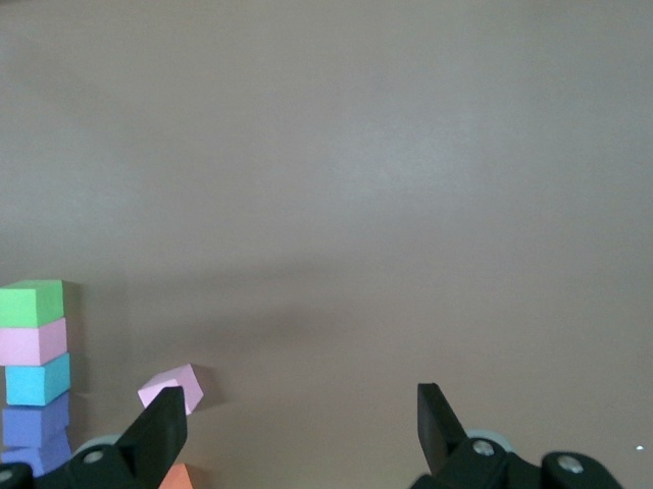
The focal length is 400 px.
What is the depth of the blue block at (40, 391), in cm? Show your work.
True span ≈ 6.3 cm
Edges: (35, 366), (44, 406)
Apparent span = √((44 - 35)² + (406 - 366)²) = 41 px
Depth = focal length × true span / apparent span = 400 × 6.3 / 41 = 61.5 cm
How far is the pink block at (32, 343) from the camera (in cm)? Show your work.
True span ≈ 5.6 cm
Edges: (30, 328), (36, 364)
Apparent span = √((36 - 30)² + (364 - 328)²) = 36 px
Depth = focal length × true span / apparent span = 400 × 5.6 / 36 = 62.2 cm
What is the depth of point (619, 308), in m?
0.62
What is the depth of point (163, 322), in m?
0.64
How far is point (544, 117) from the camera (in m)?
0.59
